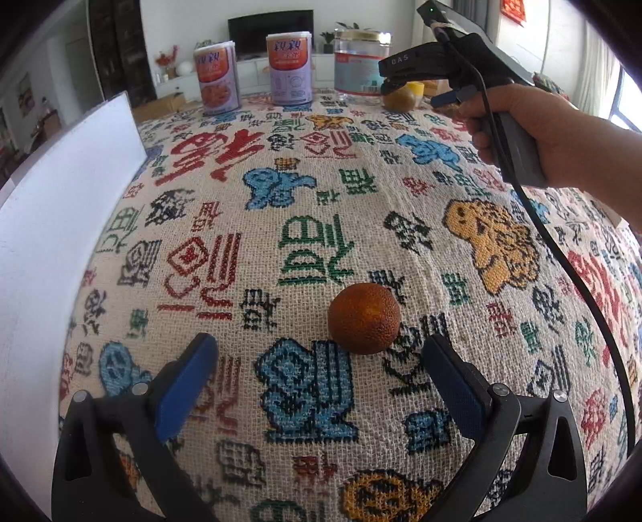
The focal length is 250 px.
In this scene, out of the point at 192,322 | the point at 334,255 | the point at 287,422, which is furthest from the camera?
the point at 334,255

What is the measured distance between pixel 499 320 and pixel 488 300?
0.56 inches

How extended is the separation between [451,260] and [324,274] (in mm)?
81

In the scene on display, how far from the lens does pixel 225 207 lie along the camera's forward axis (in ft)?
0.564

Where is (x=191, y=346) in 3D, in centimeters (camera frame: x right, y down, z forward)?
(-5.1, 3.3, 8.8)

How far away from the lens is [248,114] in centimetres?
29.2

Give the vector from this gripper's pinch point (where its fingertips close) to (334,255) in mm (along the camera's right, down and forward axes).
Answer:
(10, -41, 13)

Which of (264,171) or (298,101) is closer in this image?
(264,171)

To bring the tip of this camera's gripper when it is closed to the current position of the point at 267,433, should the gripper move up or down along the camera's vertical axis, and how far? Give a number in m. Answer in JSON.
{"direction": "down", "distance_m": 0.037}

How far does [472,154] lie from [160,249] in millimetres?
335

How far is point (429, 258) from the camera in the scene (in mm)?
141

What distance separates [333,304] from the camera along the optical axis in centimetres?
10.3

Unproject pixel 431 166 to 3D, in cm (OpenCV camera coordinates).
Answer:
(11.0, -9.7, 20.9)

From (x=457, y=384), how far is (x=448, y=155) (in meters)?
0.242

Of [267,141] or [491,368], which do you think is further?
[267,141]

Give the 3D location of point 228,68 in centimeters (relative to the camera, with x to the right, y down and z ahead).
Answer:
(-13.0, -28.9, 26.1)

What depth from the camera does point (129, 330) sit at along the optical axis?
0.112m

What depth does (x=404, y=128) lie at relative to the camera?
26.4cm

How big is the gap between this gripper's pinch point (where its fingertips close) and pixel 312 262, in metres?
0.038

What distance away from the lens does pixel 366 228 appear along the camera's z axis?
156 mm

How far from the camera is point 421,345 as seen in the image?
0.360ft

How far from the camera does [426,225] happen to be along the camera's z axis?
0.160 metres

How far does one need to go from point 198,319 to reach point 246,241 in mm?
57

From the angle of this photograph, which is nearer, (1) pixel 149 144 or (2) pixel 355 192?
(2) pixel 355 192

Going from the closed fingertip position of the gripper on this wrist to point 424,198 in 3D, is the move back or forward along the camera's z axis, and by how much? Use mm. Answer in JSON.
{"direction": "forward", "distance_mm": 47}

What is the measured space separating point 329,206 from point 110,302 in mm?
169

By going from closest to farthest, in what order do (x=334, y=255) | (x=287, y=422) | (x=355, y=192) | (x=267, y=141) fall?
(x=287, y=422), (x=334, y=255), (x=355, y=192), (x=267, y=141)
